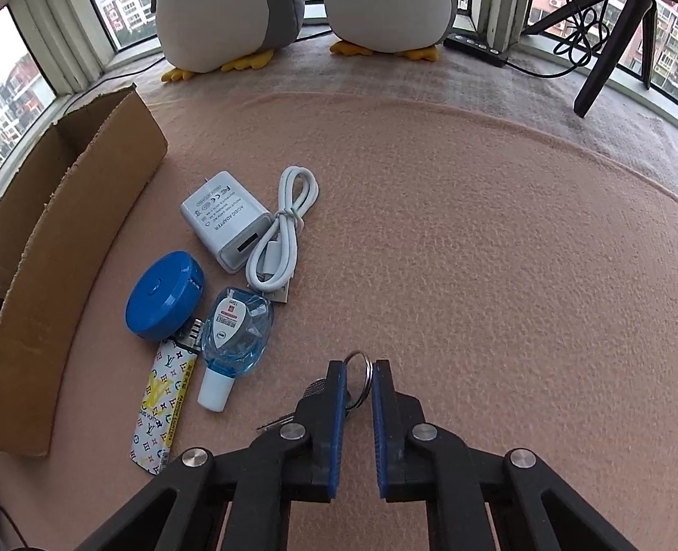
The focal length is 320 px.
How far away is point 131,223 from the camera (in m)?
0.19

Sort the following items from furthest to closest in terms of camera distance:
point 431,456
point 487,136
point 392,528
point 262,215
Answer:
point 487,136 > point 262,215 > point 392,528 > point 431,456

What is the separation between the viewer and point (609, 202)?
15.4 centimetres

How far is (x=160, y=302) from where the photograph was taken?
0.13m

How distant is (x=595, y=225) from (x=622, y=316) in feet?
0.20

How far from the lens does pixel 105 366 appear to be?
0.14 metres

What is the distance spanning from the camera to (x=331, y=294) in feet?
0.48

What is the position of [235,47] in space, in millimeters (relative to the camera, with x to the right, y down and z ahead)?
(-110, -233, 252)

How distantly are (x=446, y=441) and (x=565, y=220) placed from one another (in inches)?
6.04

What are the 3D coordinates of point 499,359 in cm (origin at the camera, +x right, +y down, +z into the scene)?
(7.1, 3.7, 12.5)

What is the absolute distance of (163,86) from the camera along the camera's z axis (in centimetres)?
29.6

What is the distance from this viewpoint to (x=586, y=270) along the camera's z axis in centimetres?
13.7

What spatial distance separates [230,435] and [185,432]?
25 millimetres

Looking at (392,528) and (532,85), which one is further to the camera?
(532,85)

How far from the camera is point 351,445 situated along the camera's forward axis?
0.12 meters

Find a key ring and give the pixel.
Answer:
(359, 374)

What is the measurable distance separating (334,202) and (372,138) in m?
0.06

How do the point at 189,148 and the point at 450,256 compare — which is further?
the point at 189,148
